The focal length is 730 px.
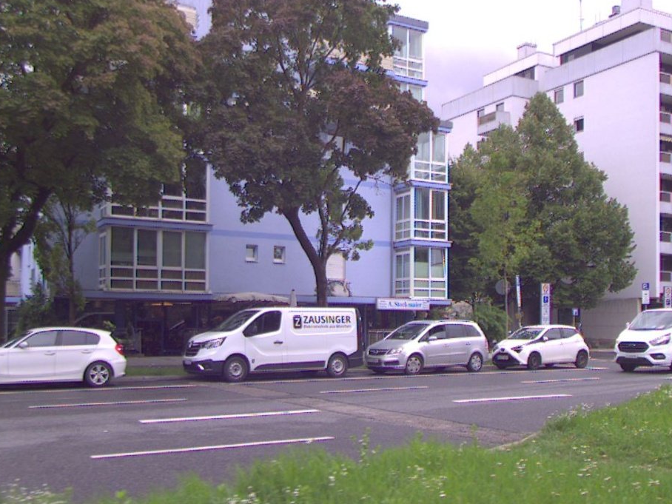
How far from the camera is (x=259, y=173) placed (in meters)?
20.8

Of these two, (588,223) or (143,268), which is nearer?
(143,268)

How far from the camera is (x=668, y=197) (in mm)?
54863

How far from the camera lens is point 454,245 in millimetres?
38536

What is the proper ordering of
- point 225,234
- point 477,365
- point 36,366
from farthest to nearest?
point 225,234
point 477,365
point 36,366

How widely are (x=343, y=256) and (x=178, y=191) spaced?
29.8 feet

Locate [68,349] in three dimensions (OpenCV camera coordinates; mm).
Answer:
(-6277, 2206, 16808)

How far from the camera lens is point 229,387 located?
50.5 feet

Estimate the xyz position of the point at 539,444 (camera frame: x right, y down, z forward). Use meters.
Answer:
(2.11, 1.92, 7.53)

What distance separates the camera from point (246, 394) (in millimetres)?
13991

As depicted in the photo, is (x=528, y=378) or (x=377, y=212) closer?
(x=528, y=378)

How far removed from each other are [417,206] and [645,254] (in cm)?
2595

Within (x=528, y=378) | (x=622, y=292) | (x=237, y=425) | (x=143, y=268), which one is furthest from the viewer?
(x=622, y=292)

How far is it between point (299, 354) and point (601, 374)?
315 inches

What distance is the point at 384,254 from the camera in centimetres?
3639

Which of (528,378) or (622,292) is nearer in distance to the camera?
(528,378)

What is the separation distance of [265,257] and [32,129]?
56.2 ft

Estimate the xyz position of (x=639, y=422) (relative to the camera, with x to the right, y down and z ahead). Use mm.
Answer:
(3452, 1868, 8307)

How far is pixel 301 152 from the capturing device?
72.8ft

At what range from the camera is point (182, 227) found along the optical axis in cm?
2961

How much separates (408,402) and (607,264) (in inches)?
1635

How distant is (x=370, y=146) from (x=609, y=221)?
32108 mm

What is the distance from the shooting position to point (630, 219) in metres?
55.4
